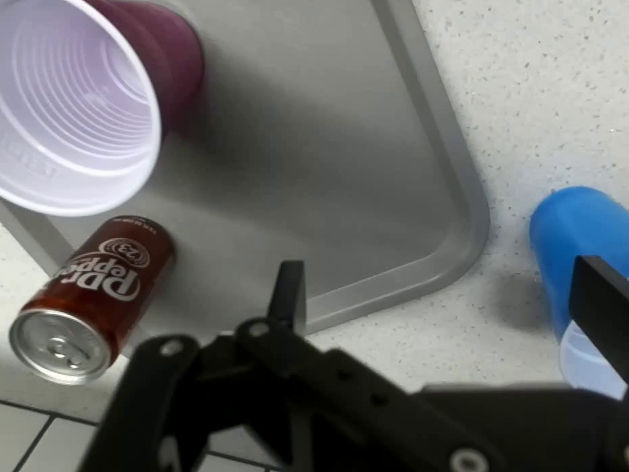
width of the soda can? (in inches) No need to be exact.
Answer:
Around 2 inches.
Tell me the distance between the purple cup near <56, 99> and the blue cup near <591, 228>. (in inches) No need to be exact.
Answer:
Around 11 inches.
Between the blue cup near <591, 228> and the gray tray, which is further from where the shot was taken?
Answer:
The gray tray.
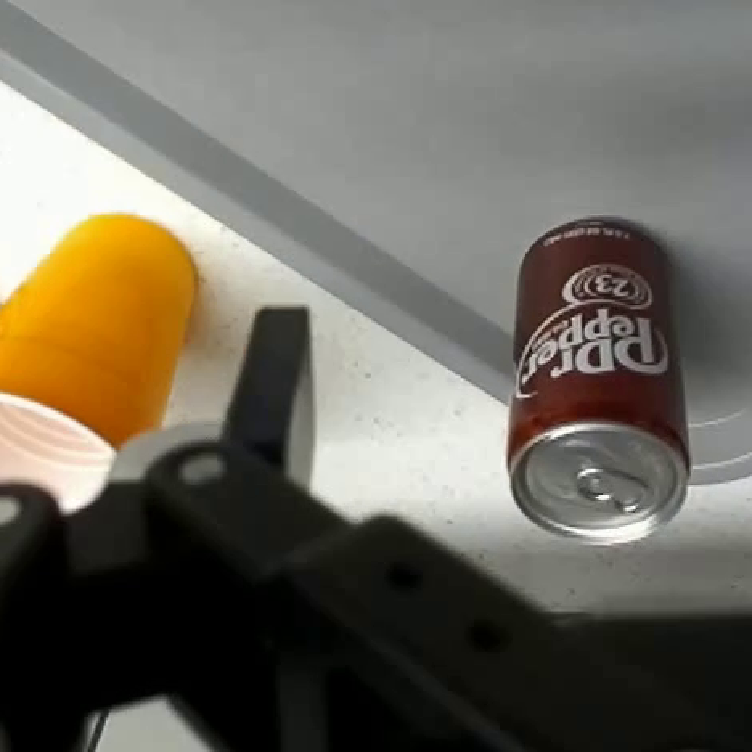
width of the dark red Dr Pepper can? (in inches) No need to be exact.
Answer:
Around 2 inches.
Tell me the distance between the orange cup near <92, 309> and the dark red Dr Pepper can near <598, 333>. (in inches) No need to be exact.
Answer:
Around 7 inches.
